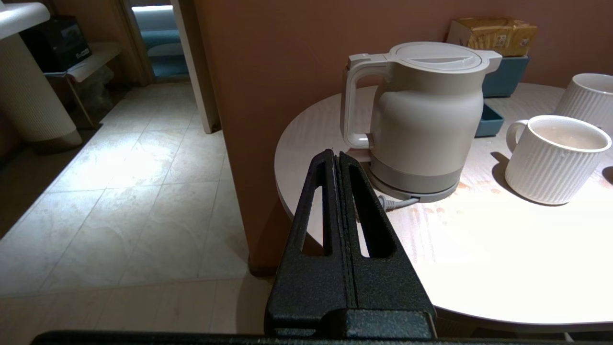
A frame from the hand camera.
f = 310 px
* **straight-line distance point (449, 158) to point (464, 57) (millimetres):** 125
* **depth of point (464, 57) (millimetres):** 378
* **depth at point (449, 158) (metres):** 0.406
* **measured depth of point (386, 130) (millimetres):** 412
